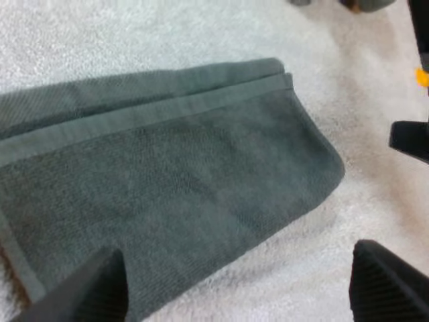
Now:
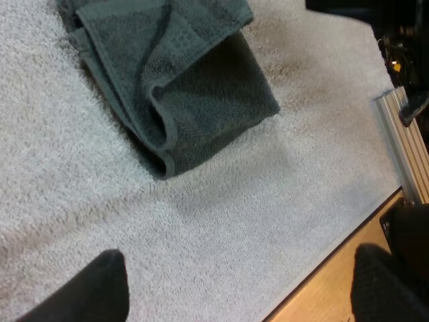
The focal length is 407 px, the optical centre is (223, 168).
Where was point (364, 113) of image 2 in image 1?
out of view
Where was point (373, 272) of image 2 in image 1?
on the gripper
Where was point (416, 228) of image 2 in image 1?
out of view
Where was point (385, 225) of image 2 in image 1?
out of view
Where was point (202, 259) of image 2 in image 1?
out of view
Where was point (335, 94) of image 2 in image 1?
[412, 229]
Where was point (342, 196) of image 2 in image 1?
out of view
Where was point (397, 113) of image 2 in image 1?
out of view
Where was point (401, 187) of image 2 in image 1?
out of view
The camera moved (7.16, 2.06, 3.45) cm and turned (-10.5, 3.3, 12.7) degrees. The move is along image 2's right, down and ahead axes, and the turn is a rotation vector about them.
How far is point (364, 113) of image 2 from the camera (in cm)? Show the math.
Match in image 1: out of view, so can't triangulate
Depth ≈ 53.4 cm
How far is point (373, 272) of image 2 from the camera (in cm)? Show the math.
Match in image 1: it moves with the camera, so can't triangulate
Depth ≈ 8.6 cm
